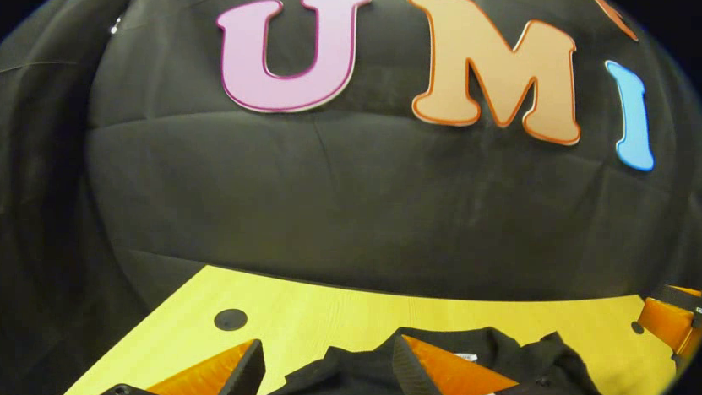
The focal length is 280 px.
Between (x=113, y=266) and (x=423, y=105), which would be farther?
(x=113, y=266)

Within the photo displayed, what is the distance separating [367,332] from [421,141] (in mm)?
343

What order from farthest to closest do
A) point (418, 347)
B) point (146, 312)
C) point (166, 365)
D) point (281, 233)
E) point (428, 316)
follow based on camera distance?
point (146, 312), point (281, 233), point (428, 316), point (166, 365), point (418, 347)

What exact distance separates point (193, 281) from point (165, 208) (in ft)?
0.643

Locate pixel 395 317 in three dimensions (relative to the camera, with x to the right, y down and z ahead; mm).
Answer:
(75, 212, 379)

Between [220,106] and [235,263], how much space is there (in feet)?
1.179

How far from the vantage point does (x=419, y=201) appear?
1.433 ft

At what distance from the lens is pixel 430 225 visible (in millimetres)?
443

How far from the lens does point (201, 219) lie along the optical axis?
47.8cm

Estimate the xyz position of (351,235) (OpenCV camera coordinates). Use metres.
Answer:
(0.000, 0.077, 0.467)

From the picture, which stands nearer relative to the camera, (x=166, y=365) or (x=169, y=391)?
(x=169, y=391)

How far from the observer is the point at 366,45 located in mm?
384

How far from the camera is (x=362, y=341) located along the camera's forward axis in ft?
1.051

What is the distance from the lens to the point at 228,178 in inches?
18.00

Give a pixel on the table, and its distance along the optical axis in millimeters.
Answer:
(309, 317), 365 millimeters

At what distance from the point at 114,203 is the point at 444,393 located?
2.466 ft

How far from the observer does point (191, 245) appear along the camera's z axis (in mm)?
493

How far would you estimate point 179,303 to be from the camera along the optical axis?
34.3cm
